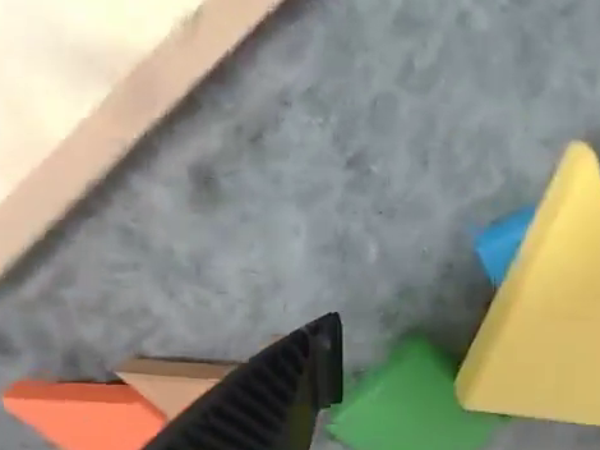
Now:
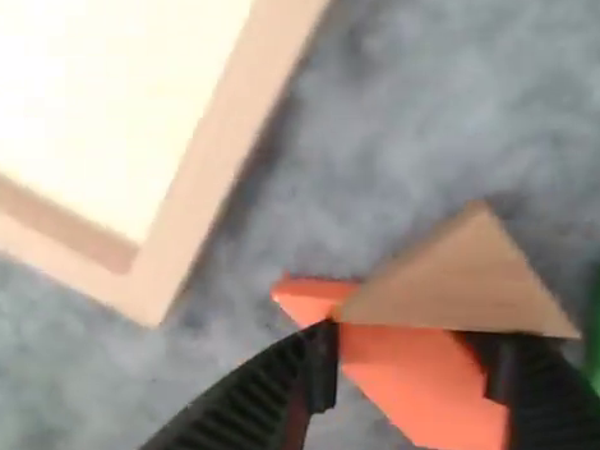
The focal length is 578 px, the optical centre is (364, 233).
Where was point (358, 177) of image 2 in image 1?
[189, 270]
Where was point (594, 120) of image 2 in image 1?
[357, 271]
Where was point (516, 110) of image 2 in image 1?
[310, 253]
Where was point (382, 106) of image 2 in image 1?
[221, 227]
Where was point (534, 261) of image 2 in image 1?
hidden
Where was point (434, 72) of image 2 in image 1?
[263, 215]
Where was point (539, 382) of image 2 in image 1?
on the gripper
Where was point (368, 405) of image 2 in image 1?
hidden
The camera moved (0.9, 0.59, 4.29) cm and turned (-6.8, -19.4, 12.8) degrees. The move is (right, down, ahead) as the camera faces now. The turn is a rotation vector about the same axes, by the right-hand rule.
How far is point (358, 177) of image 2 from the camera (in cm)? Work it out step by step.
Match in image 1: (189, 270)
Lens distortion: small
Without the rotation = (189, 270) rotated by (6.8, 19.4, -12.8) degrees = (393, 216)
Parallax in y = 216 - 177 = 39 px
Pixels from centre = 216 - 233 = -17 px
Depth = (focal length · move down - pixels from centre · move ahead) / parallax = (578 · 0.59 - (-17) · 4.29) / 39 = (341.02 - (-72.93)) / 39 = 413.95 / 39 = 10.6 cm
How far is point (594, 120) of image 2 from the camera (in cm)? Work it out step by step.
Match in image 1: (357, 271)
Lens distortion: small
Without the rotation = (357, 271) rotated by (6.8, 19.4, -12.8) degrees = (560, 180)
Parallax in y = 180 - 120 = 60 px
Pixels from centre = 180 - 233 = -53 px
Depth = (focal length · move down - pixels from centre · move ahead) / parallax = (578 · 0.59 - (-53) · 4.29) / 60 = (341.02 - (-227.37)) / 60 = 568.39 / 60 = 9.5 cm
